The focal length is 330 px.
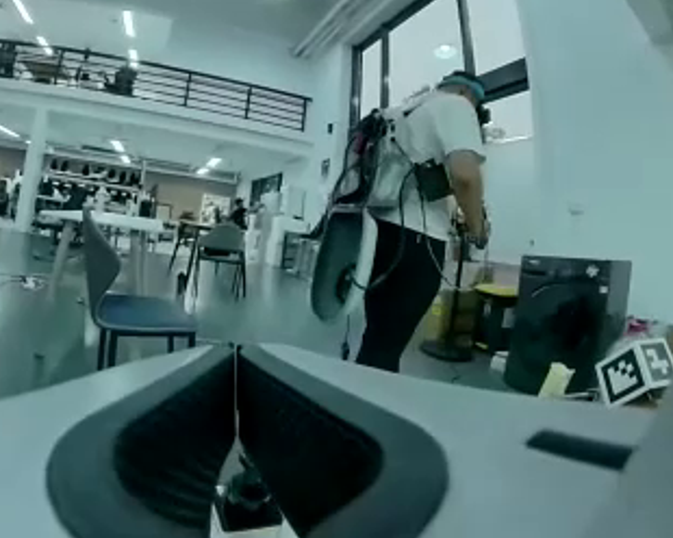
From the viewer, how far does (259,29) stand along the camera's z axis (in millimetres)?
5492

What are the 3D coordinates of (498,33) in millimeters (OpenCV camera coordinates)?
(2041, -2488, 3169)

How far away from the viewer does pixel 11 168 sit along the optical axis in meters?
4.86

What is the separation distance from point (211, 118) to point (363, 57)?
3.11 meters

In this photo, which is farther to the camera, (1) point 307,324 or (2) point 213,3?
(2) point 213,3

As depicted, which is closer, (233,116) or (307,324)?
(307,324)

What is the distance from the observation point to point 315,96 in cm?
607.5

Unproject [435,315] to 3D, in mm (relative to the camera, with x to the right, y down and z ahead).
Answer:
(848, 408, 2982)

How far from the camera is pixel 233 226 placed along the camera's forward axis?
117.56 inches

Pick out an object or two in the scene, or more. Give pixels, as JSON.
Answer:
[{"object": "black bottle", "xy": [244, 506]}]

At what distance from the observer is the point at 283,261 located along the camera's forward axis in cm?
609.8

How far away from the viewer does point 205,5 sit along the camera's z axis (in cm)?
470.8

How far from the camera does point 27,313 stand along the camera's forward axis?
1508 mm

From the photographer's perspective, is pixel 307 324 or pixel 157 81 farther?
pixel 157 81

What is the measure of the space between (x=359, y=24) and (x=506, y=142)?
3.31 metres

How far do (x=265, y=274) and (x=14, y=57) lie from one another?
20.561 feet

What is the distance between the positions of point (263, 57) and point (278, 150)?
2.06 meters

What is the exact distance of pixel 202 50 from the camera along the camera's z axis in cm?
503.4
